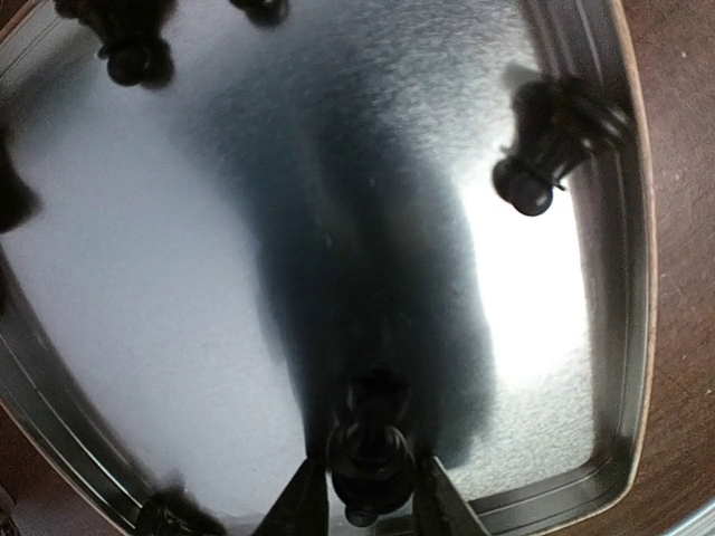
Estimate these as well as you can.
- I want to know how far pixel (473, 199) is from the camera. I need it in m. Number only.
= 0.063
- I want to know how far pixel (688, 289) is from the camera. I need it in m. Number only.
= 0.071
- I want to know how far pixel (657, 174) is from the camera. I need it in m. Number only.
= 0.061
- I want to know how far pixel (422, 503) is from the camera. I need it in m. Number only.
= 0.073
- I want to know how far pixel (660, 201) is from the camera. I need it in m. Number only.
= 0.063
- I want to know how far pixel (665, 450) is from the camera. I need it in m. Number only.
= 0.097
